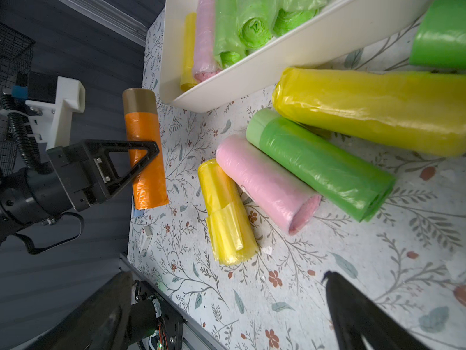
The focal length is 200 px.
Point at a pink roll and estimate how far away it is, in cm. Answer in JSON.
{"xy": [290, 202], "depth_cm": 18.2}
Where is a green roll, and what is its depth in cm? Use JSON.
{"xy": [350, 181], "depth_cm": 15.3}
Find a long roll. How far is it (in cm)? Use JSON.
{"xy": [424, 112], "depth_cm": 12.5}
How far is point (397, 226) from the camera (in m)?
0.162
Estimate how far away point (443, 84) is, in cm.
12.3
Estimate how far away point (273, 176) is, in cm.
20.2
